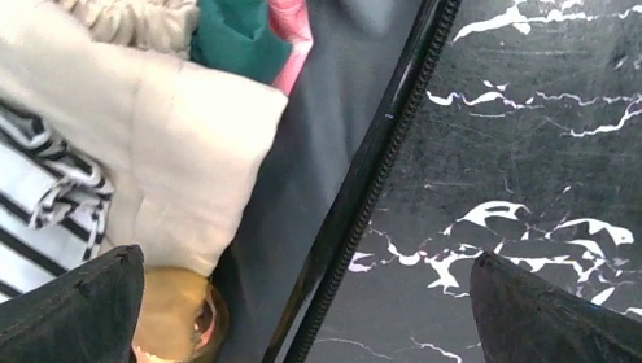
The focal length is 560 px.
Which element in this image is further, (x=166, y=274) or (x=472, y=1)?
(x=472, y=1)

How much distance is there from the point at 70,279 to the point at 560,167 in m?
0.218

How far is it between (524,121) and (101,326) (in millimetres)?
202

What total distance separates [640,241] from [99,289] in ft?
0.803

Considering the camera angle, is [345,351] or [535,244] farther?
[345,351]

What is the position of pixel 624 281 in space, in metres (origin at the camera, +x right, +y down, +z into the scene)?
(0.147, 0.049, 0.269)

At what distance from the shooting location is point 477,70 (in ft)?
0.822

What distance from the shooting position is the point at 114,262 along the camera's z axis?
0.426 feet

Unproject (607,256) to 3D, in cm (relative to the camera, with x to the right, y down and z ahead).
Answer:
(13.7, 3.6, 26.7)

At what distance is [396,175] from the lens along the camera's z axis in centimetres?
26.8

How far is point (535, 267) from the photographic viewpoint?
0.273m

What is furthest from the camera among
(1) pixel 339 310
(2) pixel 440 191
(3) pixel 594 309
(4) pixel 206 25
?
(1) pixel 339 310

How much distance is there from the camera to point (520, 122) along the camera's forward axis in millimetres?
255

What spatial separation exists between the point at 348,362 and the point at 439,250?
8.0 centimetres

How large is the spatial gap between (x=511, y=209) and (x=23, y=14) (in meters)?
0.214

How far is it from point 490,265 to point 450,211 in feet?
0.450

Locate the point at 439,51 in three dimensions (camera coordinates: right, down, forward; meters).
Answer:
(0.052, -0.057, 0.248)

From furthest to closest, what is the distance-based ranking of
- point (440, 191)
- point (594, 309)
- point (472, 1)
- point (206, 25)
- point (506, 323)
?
point (440, 191)
point (472, 1)
point (206, 25)
point (506, 323)
point (594, 309)

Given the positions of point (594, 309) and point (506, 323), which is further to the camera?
point (506, 323)

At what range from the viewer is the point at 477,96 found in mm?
254

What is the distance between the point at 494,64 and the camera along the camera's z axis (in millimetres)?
249

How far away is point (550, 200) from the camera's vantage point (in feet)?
0.862

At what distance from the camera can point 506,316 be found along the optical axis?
0.400 feet
